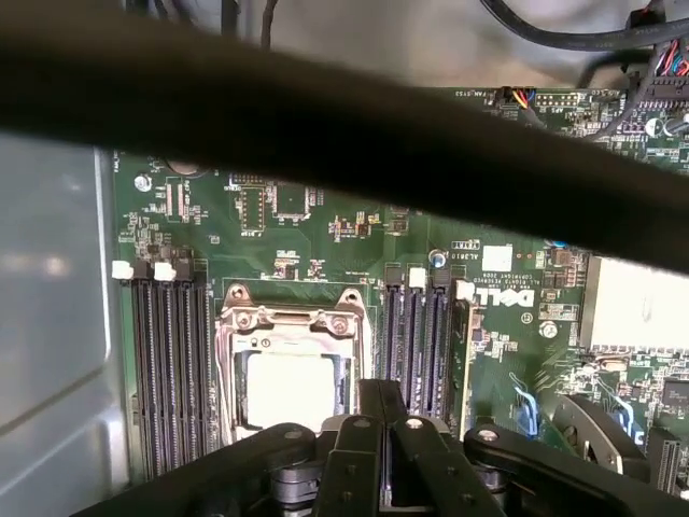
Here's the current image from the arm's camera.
A straight line from the cpu seen at 287,390 to point 173,477 would be 4.7 inches long.
A straight line from the green motherboard seen at 323,232 to the metal-framed socket seen at 233,322 would be 2.4 inches long.
A straight line from point 537,38 to point 645,339 would be 5.6 inches long.
A straight line from point 617,462 to point 509,341 would be 2.8 inches long.
A straight line from point 122,361 to point 319,56 would be 7.1 inches long.
The depth of the green motherboard seen at 323,232 is 7.8 inches.
Of the two, point 173,477 and the cpu seen at 287,390, the farther is the cpu seen at 287,390.
The distance from the camera to point 537,38 comes out to 7.2 inches.
